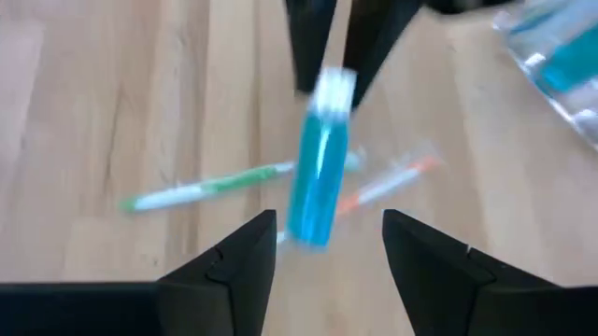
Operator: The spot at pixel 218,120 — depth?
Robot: 25 cm.
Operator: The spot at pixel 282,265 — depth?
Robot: 23 cm.
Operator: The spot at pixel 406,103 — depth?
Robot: 28 cm.
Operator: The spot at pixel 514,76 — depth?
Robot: 30 cm.
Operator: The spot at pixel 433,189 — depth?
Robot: 26 cm.
